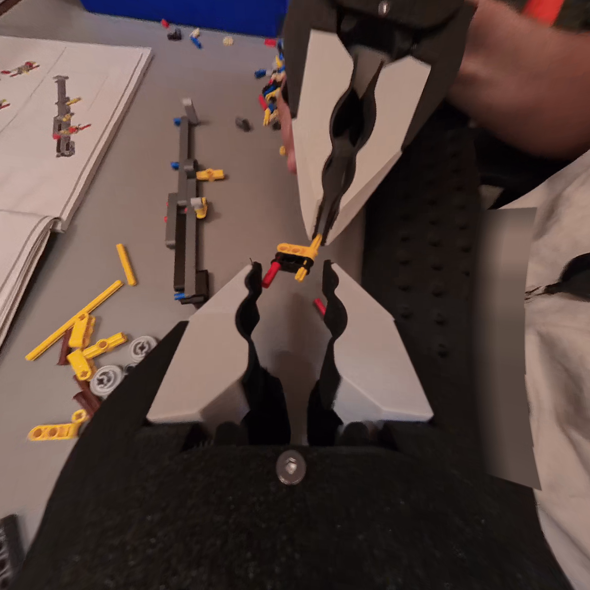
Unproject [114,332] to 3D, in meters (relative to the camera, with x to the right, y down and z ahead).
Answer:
(-0.127, 0.027, 0.173)

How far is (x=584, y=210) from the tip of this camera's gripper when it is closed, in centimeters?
22.1

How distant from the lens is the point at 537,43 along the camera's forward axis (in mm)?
201

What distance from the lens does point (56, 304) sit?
17.9cm

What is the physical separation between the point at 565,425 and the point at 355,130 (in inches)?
9.53

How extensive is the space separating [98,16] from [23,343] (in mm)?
454

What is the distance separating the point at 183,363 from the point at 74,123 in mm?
319

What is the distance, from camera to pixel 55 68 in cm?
28.1

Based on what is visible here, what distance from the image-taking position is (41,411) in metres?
0.152

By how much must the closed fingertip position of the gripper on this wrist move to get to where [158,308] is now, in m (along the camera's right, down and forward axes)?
(-0.100, 0.024, 0.030)

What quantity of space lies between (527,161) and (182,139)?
1.249 feet

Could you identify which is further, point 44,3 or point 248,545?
point 44,3

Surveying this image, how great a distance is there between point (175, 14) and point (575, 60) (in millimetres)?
445

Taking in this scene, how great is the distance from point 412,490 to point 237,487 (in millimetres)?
33

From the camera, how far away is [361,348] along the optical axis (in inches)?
3.26

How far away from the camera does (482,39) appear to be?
0.656ft

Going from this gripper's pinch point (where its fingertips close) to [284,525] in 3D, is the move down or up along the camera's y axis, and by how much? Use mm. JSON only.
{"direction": "down", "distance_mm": 54}

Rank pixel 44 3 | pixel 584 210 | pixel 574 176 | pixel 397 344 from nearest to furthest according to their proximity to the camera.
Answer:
1. pixel 397 344
2. pixel 584 210
3. pixel 574 176
4. pixel 44 3

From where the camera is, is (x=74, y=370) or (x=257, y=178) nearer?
(x=74, y=370)

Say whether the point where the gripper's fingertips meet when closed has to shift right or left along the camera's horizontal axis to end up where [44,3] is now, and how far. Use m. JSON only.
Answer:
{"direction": "left", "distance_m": 0.347}

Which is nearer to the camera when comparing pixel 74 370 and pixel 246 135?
pixel 74 370

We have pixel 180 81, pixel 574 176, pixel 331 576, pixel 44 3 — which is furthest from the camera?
pixel 44 3

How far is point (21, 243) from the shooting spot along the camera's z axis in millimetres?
181

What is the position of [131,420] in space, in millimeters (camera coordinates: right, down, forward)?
(-40, 31, 61)

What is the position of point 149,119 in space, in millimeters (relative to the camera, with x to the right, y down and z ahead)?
(-154, -186, 262)

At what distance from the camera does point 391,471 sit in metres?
0.049

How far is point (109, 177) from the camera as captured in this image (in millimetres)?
229
